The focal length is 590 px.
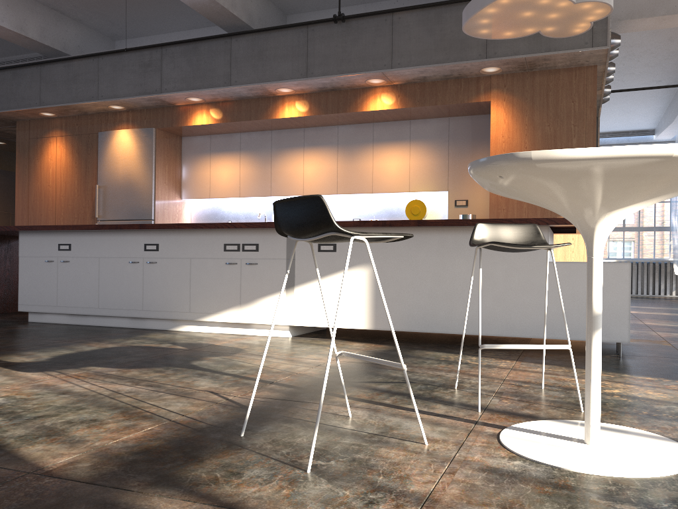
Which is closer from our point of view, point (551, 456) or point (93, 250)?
point (551, 456)

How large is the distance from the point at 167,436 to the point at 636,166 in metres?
1.74

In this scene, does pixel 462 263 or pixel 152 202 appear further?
pixel 152 202

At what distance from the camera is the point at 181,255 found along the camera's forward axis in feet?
17.2

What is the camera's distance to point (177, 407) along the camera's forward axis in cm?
247

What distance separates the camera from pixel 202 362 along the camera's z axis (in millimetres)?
3601

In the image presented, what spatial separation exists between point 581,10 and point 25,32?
6.69m

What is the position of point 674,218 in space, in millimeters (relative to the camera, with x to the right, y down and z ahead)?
(7363, -1160, 13910)

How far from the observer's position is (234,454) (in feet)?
6.13

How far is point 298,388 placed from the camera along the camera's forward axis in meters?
2.88

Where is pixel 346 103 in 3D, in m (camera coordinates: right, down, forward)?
(-0.21, -1.95, 6.99)

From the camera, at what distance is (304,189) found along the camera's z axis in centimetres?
778

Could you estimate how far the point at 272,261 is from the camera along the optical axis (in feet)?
16.2

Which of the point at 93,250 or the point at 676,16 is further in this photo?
the point at 676,16

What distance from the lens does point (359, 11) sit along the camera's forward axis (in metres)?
7.53

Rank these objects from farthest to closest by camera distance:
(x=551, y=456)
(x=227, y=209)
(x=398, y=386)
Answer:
(x=227, y=209)
(x=398, y=386)
(x=551, y=456)

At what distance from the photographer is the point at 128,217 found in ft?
26.2

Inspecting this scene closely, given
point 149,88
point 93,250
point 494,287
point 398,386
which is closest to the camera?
point 398,386

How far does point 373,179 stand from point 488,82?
1848 mm

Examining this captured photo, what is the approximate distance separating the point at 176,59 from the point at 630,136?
1120 centimetres

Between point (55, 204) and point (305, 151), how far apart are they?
383 cm

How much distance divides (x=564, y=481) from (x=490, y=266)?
9.02ft

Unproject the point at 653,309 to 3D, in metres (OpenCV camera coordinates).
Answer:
(4.58, 0.66, 9.27)
